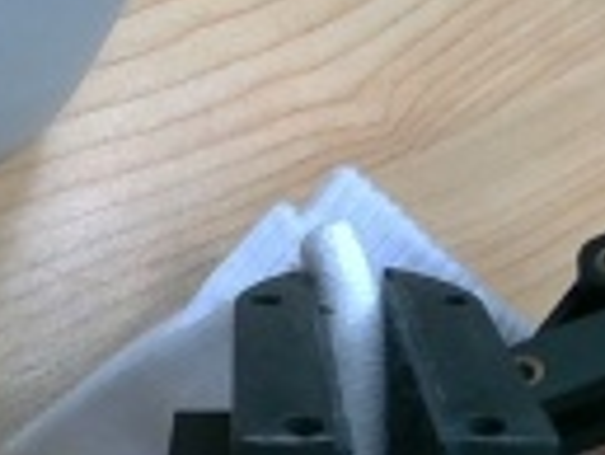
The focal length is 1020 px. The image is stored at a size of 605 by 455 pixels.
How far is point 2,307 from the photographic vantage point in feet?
0.526

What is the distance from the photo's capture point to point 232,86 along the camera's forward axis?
216 millimetres

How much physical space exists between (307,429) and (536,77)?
213 millimetres

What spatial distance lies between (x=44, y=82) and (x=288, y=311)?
7.4 centimetres

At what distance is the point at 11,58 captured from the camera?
140mm

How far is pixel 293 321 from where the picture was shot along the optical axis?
3.80 inches

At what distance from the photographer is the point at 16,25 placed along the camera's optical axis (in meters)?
0.133

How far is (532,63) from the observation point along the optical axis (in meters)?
0.279

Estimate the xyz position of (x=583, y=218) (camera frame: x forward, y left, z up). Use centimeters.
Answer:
(25.0, -6.8, 0.2)

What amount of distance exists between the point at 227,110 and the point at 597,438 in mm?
100

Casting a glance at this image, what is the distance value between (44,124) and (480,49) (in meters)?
0.138

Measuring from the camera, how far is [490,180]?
0.241 meters

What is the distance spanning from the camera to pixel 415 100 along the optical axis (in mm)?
244

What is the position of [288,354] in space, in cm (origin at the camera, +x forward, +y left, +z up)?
(9.0, 0.1, -1.1)

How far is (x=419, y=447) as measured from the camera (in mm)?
83

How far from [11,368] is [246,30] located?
0.340 ft

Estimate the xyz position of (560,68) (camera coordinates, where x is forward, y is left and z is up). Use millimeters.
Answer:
(284, -70, 43)
